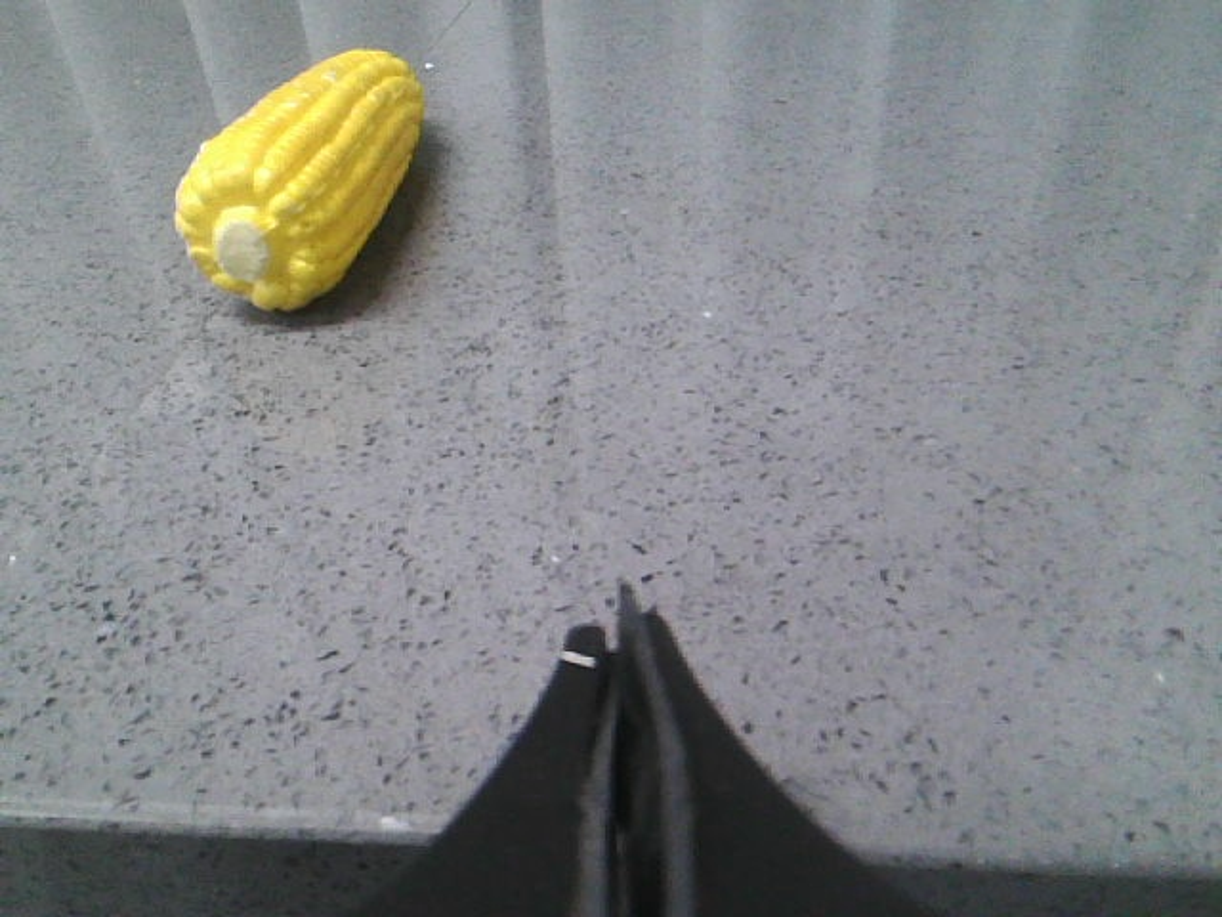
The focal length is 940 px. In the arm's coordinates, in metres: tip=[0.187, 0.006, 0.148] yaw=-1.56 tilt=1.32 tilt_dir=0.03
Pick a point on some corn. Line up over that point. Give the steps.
Corn: at (287, 191)
Spot straight below the gripper: (646, 877)
Offset right in the image ~ -0.089 m
Offset up in the image ~ 0.169 m
Image right, in the arm's axes = (cos(yaw), sin(yaw)) = (cos(-1.56), sin(-1.56)) = (0.011, -1.000)
Image up, in the arm's axes = (-sin(yaw), cos(yaw)) = (1.000, 0.011)
Move = offset right * image right + offset up * image up = -0.089 * (0.011, -1.000) + 0.169 * (1.000, 0.011) = (0.168, 0.091) m
Goal = tip + move = (0.187, 0.006) + (0.168, 0.091) = (0.355, 0.097) m
Length of the move = sqrt(0.168**2 + 0.091**2) = 0.191 m
Lined up already (within 0.02 m)? 0.191 >= 0.02, so no
